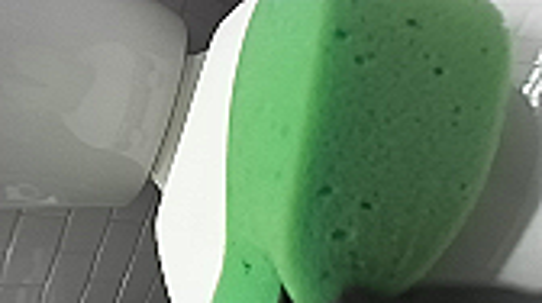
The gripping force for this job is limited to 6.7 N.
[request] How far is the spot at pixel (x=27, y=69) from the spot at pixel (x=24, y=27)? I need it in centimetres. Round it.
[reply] 5
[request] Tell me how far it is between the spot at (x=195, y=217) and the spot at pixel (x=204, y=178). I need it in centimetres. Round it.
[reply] 4
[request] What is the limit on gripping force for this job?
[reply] 6.7 N
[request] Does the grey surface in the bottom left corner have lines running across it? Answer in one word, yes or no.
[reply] Yes
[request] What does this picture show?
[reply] A close-up of a green, porous, sponge-like object in front of smooth white surfaces, with grey tiling behind.
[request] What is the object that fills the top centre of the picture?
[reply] It is a green sponge-like object with small holes in it.
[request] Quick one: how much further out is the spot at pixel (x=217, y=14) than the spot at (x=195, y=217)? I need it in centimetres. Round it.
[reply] 35
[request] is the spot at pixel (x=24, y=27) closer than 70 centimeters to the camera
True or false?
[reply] true
